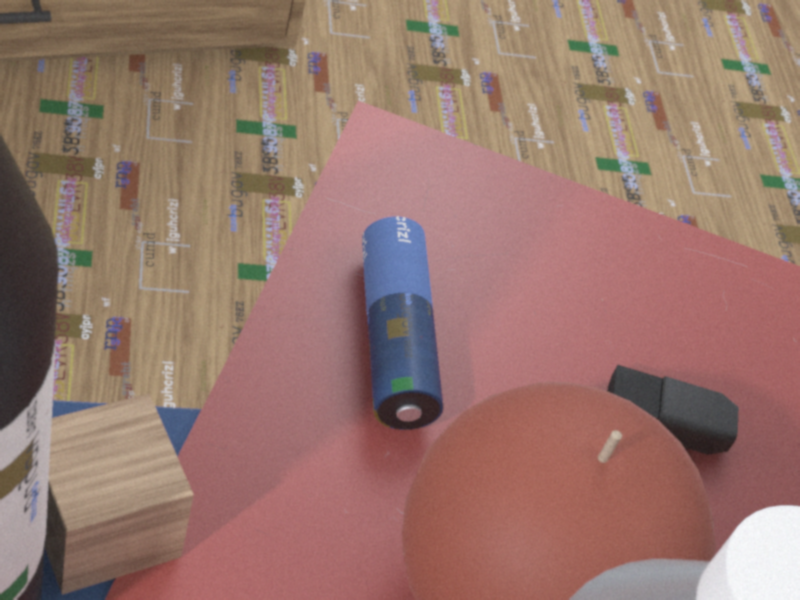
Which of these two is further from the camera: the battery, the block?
The battery is deeper.
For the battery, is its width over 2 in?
no
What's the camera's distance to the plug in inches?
Looks like 17.3 in.
